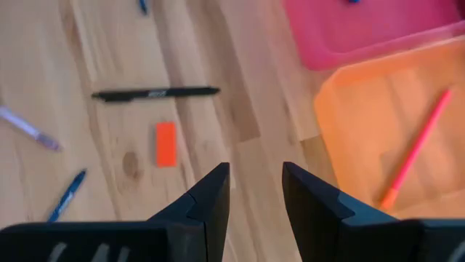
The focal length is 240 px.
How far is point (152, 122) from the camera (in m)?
0.278
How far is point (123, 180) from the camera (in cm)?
26.7
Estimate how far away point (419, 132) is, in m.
0.303
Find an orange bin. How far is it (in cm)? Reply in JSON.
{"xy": [364, 124], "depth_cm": 29.9}
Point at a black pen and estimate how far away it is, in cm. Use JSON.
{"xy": [157, 92], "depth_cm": 27.9}
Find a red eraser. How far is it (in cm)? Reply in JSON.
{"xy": [166, 143], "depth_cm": 27.6}
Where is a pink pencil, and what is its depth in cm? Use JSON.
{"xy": [418, 148], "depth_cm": 29.4}
